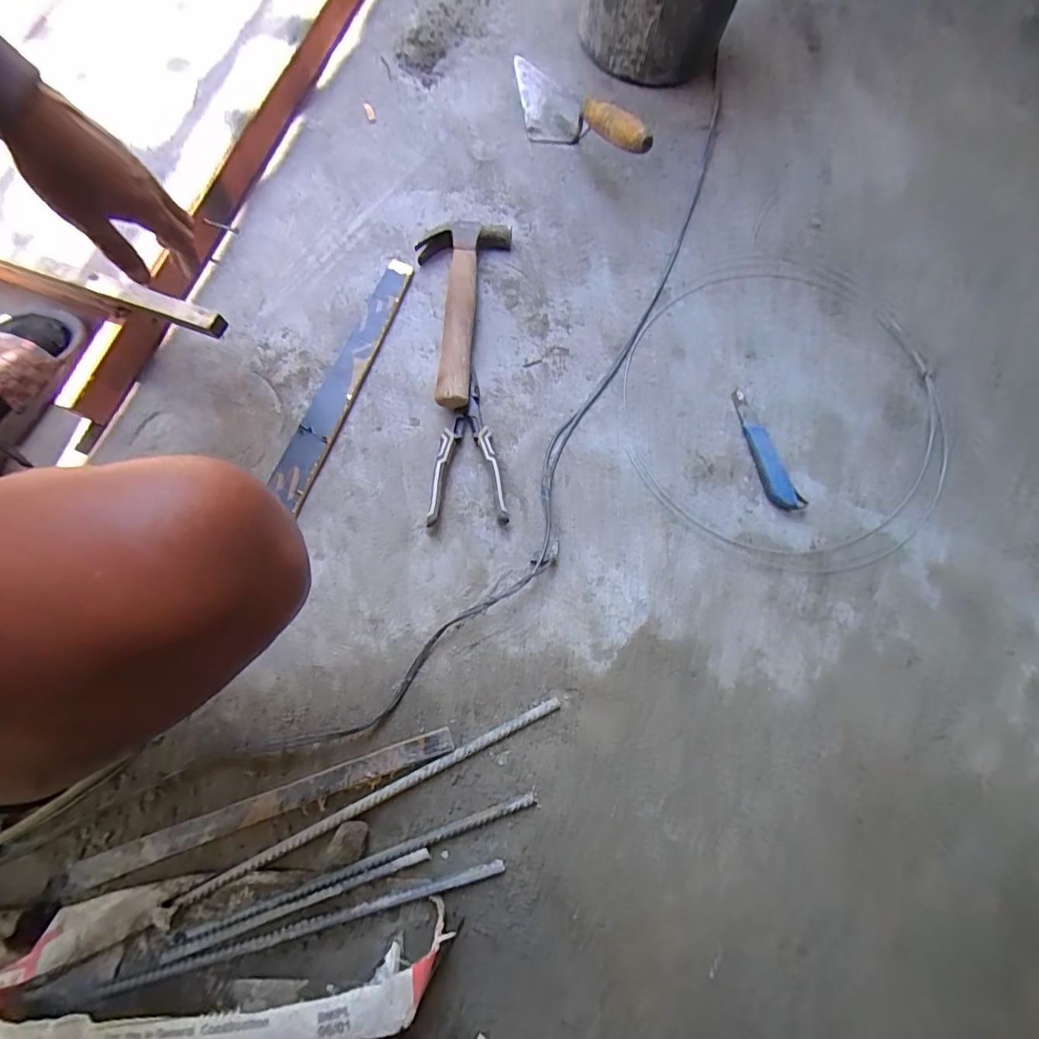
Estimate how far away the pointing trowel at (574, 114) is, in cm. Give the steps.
Edges: (515, 75), (652, 146)
True size ≈ 22.4 cm
Apparent size = √((652 − 515)² + (146 − 75)²) = 154 px
Focal length ≈ 480 px
Depth = focal length × true size ÷ apparent size = 480 × 22.4 ÷ 154 = 69.8 cm
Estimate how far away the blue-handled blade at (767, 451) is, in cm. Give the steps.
Edges: (732, 392), (801, 510)
True size ≈ 17.1 cm
Apparent size = √((801 − 732)² + (510 − 392)²) = 137 px
Depth = focal length × true size ÷ apparent size = 480 × 17.1 ÷ 137 = 59.9 cm
